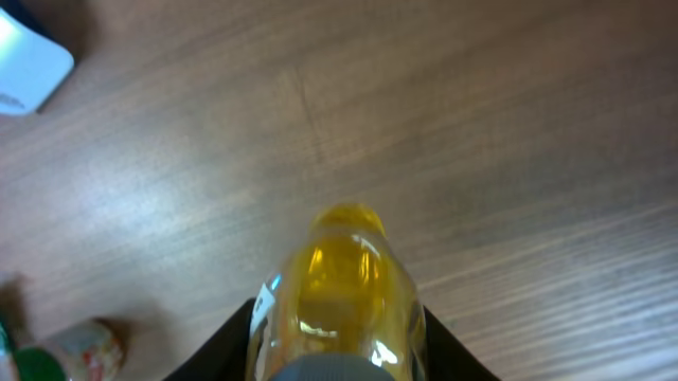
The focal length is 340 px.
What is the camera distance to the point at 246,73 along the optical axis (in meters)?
0.31

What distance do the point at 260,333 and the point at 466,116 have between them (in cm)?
25.9

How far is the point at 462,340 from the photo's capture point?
0.29 meters

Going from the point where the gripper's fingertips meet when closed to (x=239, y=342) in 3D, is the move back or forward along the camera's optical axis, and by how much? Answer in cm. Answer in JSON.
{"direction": "back", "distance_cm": 2.5}

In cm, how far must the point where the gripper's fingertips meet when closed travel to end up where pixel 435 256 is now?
21.6

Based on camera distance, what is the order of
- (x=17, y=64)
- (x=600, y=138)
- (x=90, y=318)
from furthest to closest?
1. (x=90, y=318)
2. (x=17, y=64)
3. (x=600, y=138)

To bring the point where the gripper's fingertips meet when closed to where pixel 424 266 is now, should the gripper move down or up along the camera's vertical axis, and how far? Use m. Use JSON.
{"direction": "down", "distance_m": 0.031}

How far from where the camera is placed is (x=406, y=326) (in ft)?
0.27

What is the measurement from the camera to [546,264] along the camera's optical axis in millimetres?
279

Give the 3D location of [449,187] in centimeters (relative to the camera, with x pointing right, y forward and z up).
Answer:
(9.6, 28.9, 0.2)

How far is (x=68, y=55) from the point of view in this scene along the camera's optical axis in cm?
33.0

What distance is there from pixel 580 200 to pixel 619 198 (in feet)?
0.09

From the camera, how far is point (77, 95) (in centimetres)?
34.2

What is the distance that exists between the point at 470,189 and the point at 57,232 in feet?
1.33

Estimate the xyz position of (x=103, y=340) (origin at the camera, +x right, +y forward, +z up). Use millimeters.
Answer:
(-221, 324, -144)

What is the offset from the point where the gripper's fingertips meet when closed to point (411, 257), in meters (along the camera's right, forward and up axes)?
(0.065, 0.200, -0.024)

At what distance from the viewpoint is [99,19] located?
13.24 inches

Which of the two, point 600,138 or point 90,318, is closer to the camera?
point 600,138

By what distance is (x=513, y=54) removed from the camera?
0.28m

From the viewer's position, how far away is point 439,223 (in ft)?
0.95

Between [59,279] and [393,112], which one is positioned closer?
[393,112]

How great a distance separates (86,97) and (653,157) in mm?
507

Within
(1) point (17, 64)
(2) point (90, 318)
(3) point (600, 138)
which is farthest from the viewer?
(2) point (90, 318)

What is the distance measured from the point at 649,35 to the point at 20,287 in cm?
62.1

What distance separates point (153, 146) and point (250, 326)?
30.5 cm

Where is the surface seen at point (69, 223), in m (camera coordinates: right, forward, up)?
(-0.271, 0.346, -0.035)

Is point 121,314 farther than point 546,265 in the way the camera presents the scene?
Yes
